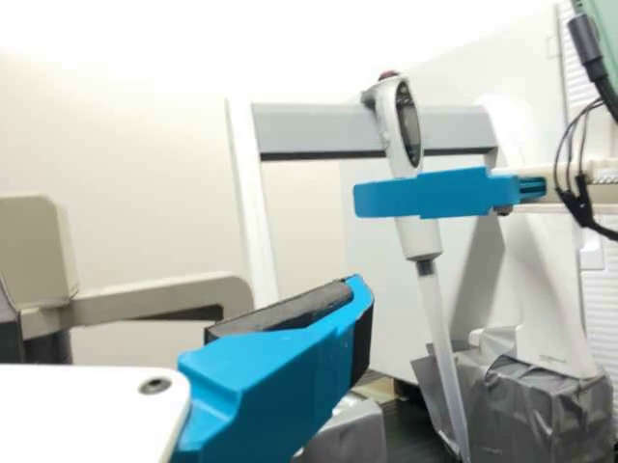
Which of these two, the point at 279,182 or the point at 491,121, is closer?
the point at 491,121

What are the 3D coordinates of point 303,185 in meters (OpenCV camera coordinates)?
(-0.014, -0.117, 1.062)

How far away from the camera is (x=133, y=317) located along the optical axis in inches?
11.07

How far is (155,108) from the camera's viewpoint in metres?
0.953

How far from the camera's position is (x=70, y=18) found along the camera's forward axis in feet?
2.996

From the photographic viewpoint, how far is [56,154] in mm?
891

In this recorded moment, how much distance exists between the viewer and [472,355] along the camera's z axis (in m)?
0.458

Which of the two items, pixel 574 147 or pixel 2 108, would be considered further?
pixel 2 108

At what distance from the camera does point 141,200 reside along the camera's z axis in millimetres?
934

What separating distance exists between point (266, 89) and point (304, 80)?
0.103 meters

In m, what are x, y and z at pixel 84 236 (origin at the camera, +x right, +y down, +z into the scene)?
(-0.474, 0.011, 0.899)

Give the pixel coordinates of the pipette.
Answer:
(404, 145)

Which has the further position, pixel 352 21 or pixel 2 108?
pixel 352 21

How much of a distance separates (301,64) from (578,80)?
757 millimetres

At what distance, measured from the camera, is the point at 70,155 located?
0.899m

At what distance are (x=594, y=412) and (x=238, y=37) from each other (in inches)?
38.96

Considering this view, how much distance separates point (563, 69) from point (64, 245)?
0.461m

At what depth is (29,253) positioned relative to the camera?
259mm
